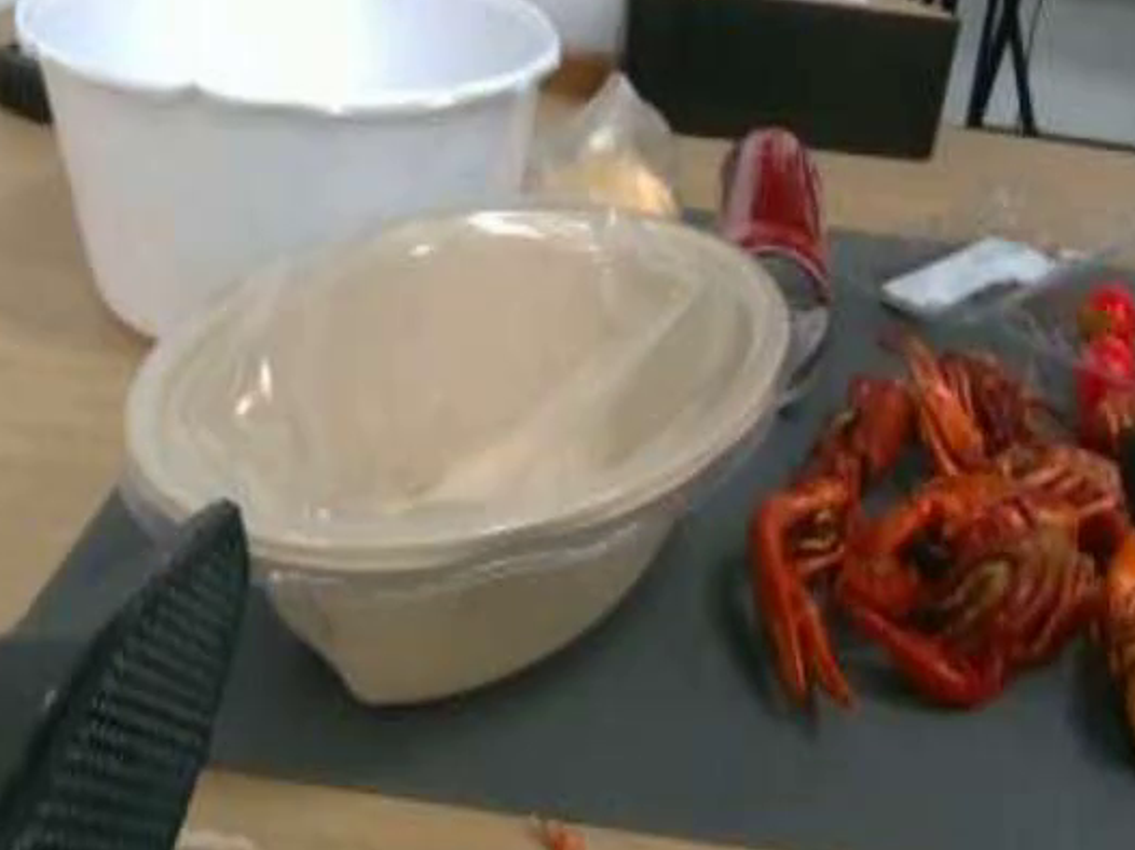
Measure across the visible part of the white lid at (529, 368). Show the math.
Real size ≈ 19.6 cm
Edges: (130, 462), (783, 309)
Apparent size = √((783 - 130)² + (462 - 309)²) = 671 px
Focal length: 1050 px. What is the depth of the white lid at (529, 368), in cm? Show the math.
Depth = focal length × real size / apparent size = 1050 × 19.6 / 671 = 30.7 cm
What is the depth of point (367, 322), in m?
0.312
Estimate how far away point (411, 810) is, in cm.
26.6
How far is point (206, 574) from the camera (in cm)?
10.8
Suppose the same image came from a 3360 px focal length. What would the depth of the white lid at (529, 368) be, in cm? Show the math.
Depth = focal length × real size / apparent size = 3360 × 19.6 / 671 = 98.1 cm
